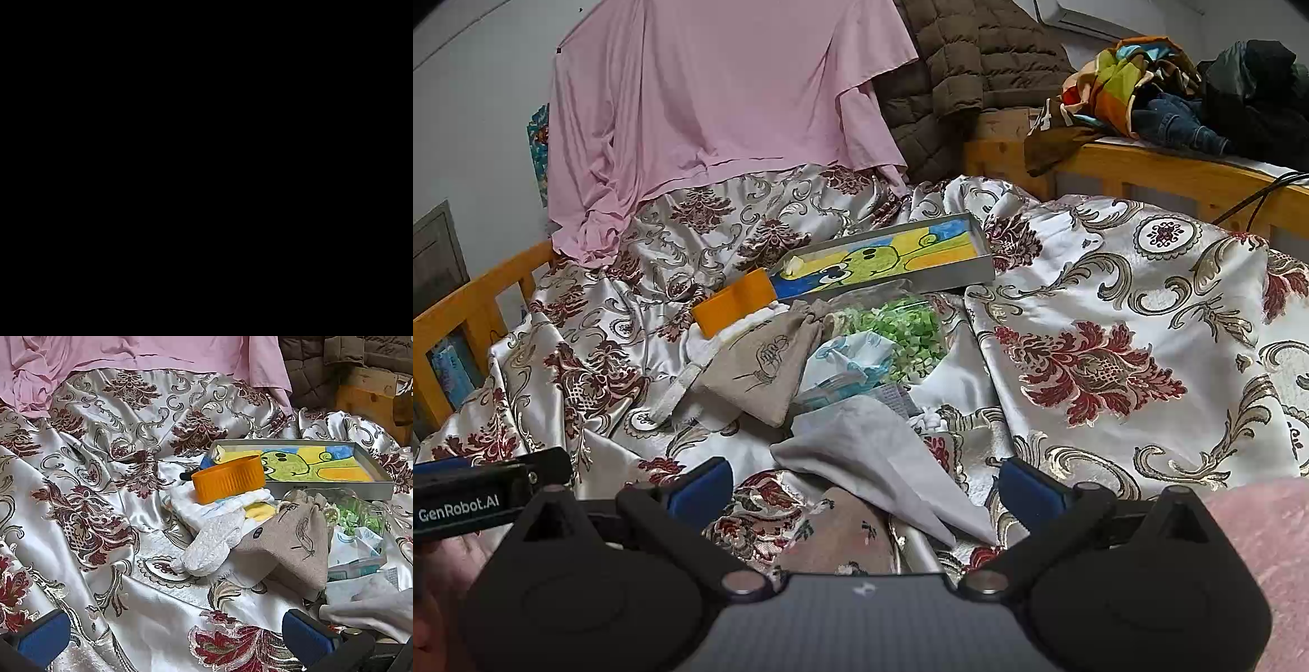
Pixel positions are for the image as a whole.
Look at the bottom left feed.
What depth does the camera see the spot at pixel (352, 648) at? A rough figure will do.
About 8cm.

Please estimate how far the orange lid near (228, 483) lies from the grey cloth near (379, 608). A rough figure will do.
Approximately 25cm.

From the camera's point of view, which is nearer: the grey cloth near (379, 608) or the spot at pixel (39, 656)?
The spot at pixel (39, 656) is closest.

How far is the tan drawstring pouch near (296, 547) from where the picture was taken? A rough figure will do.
Its depth is about 31cm.

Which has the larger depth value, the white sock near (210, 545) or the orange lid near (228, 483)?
That's the orange lid.

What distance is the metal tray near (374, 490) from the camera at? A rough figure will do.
Somewhere near 53cm.

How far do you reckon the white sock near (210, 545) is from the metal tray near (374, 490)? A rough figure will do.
Best guess: 37cm.

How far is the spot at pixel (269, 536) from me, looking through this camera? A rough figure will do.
The spot at pixel (269, 536) sits about 31cm away.

